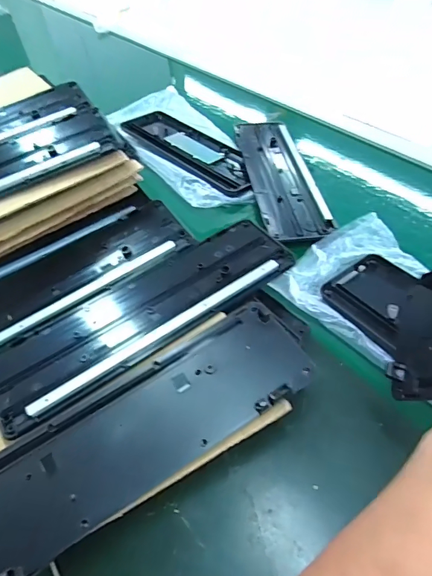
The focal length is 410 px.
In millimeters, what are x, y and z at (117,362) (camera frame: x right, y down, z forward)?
(-99, 75, 408)

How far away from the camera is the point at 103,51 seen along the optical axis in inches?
67.63

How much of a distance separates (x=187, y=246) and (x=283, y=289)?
0.437ft

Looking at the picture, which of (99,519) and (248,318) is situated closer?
(99,519)

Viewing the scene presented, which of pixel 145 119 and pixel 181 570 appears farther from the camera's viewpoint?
pixel 145 119

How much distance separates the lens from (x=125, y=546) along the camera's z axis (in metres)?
0.355

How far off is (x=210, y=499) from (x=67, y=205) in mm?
375

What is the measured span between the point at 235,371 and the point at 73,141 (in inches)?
14.24

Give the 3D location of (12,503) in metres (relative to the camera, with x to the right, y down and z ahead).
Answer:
(-0.169, 0.178, 0.336)

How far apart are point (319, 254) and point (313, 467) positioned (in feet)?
0.885

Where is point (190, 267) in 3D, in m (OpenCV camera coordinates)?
(-0.030, -0.024, 0.489)

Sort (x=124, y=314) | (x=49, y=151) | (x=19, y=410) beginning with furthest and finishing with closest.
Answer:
(x=49, y=151), (x=124, y=314), (x=19, y=410)

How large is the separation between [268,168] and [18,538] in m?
0.610

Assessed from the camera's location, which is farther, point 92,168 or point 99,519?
point 92,168

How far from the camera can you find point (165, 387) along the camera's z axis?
384mm

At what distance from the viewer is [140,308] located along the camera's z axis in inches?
18.06

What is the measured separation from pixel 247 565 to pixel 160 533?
0.260ft

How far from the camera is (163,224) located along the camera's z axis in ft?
1.753

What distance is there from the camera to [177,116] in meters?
0.882

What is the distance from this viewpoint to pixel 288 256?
19.19 inches

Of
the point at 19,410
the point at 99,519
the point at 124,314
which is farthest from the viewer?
the point at 124,314

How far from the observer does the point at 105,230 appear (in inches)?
21.41

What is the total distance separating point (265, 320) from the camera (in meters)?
0.417
